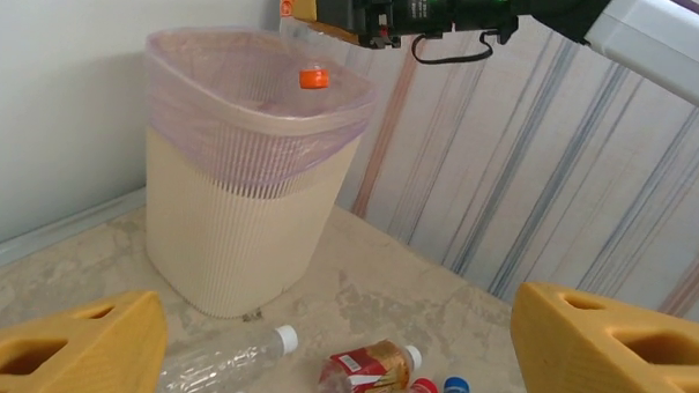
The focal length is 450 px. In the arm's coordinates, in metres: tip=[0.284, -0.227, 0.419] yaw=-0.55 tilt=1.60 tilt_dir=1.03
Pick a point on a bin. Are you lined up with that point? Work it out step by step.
Bin: at (251, 149)
Where the gripper would land if lowered vertically: below the image
Offset right in the image ≈ -0.050 m
Offset up in the image ≈ 0.322 m
Image right, in the arm's axes = (cos(yaw), sin(yaw)) = (cos(-0.55), sin(-0.55)) = (0.853, -0.523)
Image up, in the arm's axes = (-sin(yaw), cos(yaw)) = (0.523, 0.853)
Move = offset right · image right + offset up · image up = -0.050 · (0.853, -0.523) + 0.322 · (0.523, 0.853) = (0.126, 0.301) m
Goal = tip + move = (0.284, -0.227) + (0.126, 0.301) = (0.410, 0.074) m
Distance to move = √(0.126² + 0.301²) = 0.326 m
Lined up (within 0.02 m)? 0.326 ≥ 0.02, so no
